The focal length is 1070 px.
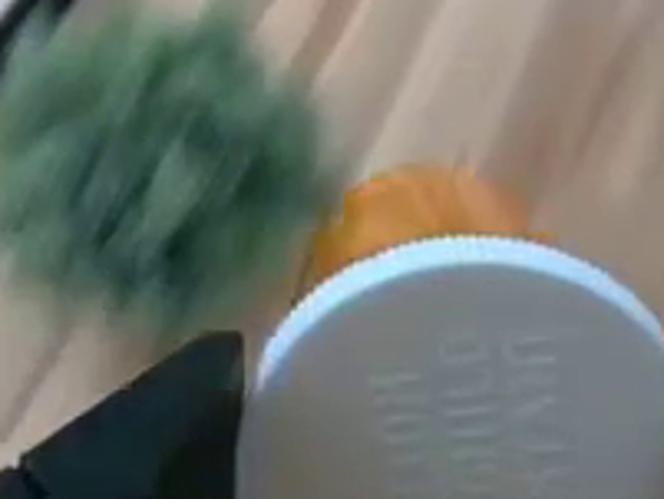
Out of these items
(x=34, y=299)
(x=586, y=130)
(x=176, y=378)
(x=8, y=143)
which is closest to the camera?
(x=176, y=378)

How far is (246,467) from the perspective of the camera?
0.101 meters

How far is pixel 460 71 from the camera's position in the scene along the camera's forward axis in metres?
0.586

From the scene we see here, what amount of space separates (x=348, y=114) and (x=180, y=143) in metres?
0.193

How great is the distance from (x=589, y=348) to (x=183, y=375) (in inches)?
1.45

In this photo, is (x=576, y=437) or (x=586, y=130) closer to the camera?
(x=576, y=437)

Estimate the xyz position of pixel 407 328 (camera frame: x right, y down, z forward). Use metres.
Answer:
(0.007, 0.007, 0.099)

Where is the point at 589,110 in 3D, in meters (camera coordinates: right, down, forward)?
(0.142, -0.076, 0.579)

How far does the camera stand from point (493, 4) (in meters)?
0.611

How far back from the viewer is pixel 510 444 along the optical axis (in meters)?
0.100

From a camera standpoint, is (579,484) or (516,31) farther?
(516,31)

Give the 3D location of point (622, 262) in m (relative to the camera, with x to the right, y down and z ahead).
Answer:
(0.146, 0.006, 0.533)

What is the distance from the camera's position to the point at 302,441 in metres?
0.101

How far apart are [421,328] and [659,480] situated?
0.087ft

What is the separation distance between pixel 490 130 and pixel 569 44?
0.080 m

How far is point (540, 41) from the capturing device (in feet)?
1.971

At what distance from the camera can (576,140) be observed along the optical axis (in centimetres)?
56.8

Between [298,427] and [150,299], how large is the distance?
304mm

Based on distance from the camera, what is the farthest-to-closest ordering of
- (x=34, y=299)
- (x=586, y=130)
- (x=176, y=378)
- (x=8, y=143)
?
(x=586, y=130), (x=34, y=299), (x=8, y=143), (x=176, y=378)

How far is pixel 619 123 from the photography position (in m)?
0.575

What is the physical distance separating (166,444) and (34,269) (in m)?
0.344

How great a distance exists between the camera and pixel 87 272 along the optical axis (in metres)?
0.396
